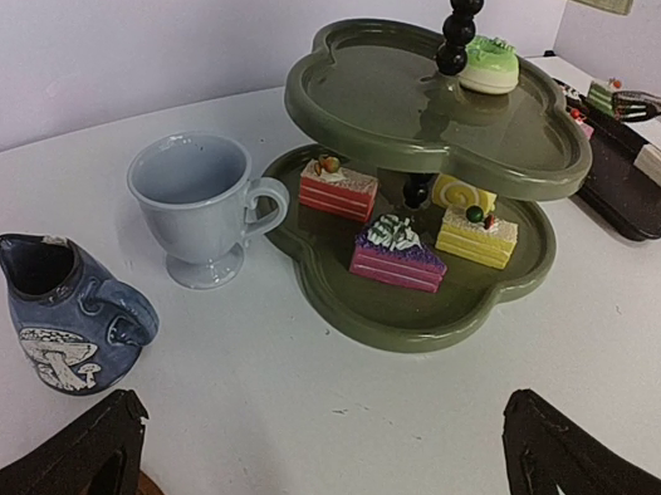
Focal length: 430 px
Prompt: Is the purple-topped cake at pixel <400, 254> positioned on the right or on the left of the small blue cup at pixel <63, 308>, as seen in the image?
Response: Right

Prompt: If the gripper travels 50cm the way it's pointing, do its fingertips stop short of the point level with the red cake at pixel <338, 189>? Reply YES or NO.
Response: NO

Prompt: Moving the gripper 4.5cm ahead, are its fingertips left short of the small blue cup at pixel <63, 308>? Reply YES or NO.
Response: YES

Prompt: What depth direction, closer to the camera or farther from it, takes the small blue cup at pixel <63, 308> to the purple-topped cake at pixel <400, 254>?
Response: Farther

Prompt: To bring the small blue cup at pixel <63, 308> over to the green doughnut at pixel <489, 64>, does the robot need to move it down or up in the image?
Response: Up

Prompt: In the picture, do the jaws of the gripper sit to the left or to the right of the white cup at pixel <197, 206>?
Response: Right

